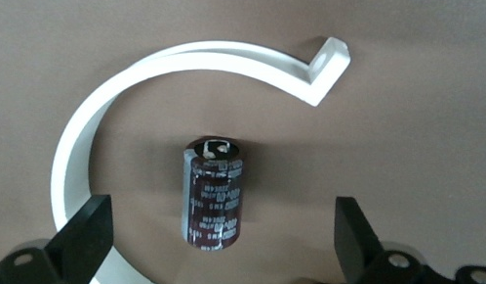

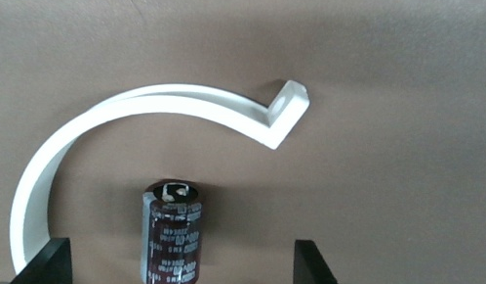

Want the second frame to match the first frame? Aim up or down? down
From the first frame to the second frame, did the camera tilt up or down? up
